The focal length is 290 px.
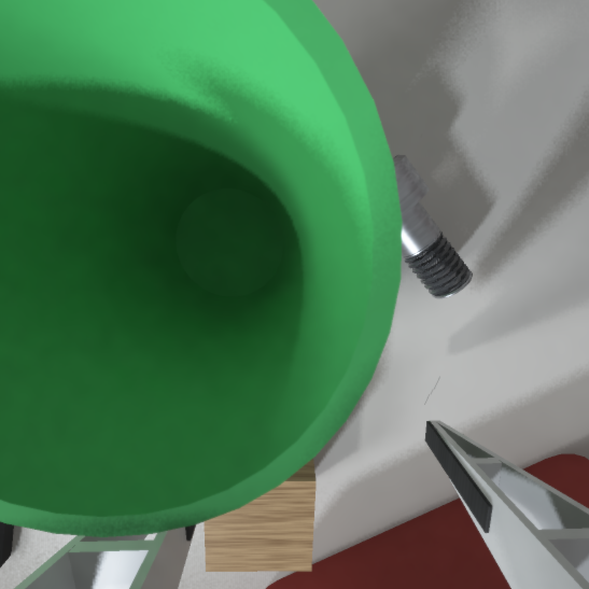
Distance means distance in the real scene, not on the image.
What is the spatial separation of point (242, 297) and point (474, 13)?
12.9cm

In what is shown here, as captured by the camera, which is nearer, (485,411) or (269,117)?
(269,117)

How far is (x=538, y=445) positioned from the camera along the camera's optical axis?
0.452 ft

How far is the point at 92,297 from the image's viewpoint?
6.7 centimetres

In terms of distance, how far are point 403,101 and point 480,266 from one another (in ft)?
0.23

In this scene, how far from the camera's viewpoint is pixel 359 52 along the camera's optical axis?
4.10 inches

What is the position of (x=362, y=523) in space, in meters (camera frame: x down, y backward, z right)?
(0.112, -0.143, 0.033)

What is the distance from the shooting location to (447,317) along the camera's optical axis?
0.12 metres

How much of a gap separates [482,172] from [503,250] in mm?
32

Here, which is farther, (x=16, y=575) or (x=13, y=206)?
(x=16, y=575)

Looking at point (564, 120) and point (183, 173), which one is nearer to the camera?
point (183, 173)

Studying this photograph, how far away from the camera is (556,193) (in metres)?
0.12

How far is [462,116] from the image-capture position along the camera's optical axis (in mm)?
109

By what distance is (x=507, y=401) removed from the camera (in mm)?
133

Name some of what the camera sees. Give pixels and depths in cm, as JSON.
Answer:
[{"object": "bolt", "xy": [426, 238], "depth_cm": 9.7}, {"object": "cup", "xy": [179, 253], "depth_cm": 11.2}, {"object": "cube", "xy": [266, 530], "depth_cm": 9.8}]

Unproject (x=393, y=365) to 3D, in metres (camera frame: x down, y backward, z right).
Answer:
(0.031, -0.128, 0.043)

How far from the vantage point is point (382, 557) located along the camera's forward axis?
0.14 metres

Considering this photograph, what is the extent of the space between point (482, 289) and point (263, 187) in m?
0.10
